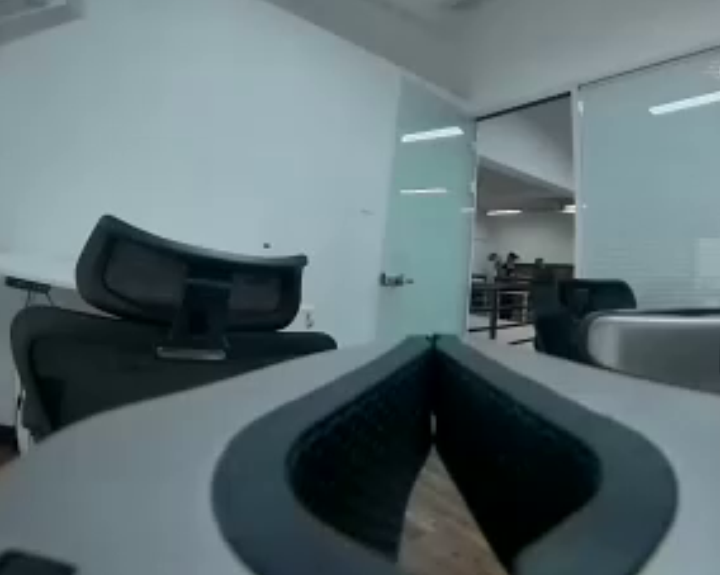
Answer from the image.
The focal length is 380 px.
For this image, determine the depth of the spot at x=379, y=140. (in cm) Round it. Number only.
247

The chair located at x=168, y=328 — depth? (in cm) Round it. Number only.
56

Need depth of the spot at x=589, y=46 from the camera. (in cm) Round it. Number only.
197

